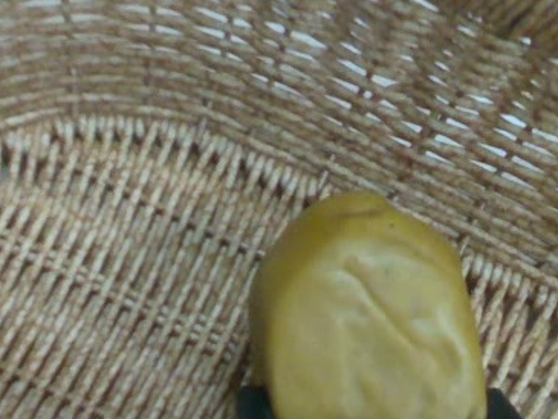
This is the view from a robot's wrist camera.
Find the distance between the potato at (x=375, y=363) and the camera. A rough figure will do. 17 cm.
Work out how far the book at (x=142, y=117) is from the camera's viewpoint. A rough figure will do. I can't tell, because I don't see any book.
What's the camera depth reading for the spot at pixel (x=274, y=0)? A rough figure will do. 24 cm.
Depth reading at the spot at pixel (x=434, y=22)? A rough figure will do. 22 cm.
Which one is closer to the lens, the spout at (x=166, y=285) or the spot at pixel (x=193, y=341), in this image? I can't tell, because I don't see any spout.
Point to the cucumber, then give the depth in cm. I don't see any cucumber in this image.
